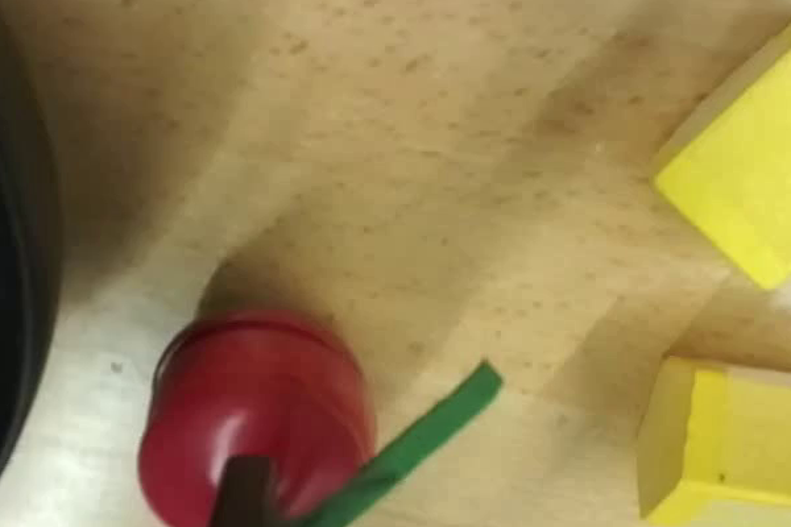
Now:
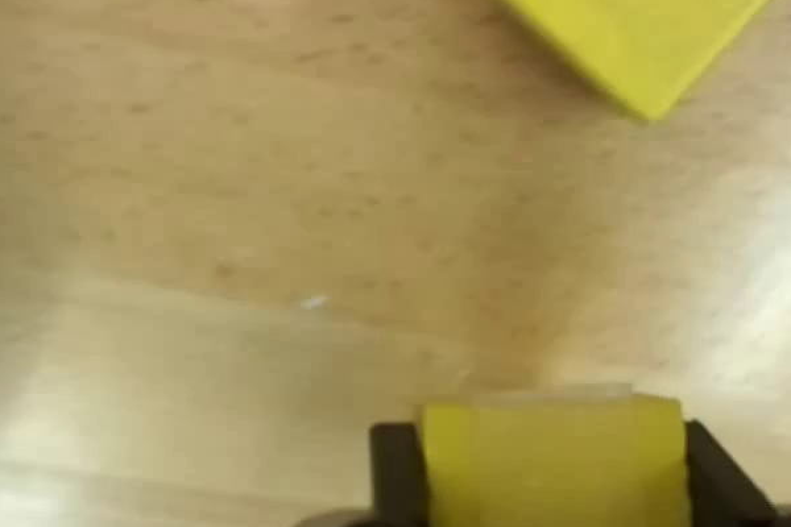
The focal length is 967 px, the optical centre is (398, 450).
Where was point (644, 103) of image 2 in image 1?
[761, 278]
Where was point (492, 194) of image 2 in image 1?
[631, 304]
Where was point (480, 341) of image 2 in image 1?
[610, 412]
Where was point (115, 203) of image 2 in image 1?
[337, 295]
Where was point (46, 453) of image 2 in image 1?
hidden
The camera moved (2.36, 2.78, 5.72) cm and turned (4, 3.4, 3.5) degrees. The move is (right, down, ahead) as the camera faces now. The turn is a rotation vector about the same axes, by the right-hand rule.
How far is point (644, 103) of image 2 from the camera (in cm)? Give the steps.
In image 1: (761, 278)
Lens distortion: small
Corrected for the turn = (761, 278) rotated by (-4, -3.4, -3.5) degrees = (685, 330)
Disparity in y = 330 - 103 = 227 px
Pixels from centre = 330 - 450 = -120 px
Depth = (focal length * move down - pixels from centre * move ahead) / disparity = (967 * 2.78 - (-120) * 5.72) / 227 = (2688.26 - (-686.4)) / 227 = 3374.66 / 227 = 14.9 cm
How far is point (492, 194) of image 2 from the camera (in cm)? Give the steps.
In image 1: (631, 304)
Lens distortion: small
Corrected for the turn = (631, 304) rotated by (-4, -3.4, -3.5) degrees = (562, 362)
Disparity in y = 362 - 194 = 168 px
Pixels from centre = 362 - 450 = -88 px
Depth = (focal length * move down - pixels from centre * move ahead) / disparity = (967 * 2.78 - (-88) * 5.72) / 168 = (2688.26 - (-503.36)) / 168 = 3191.62 / 168 = 19.0 cm
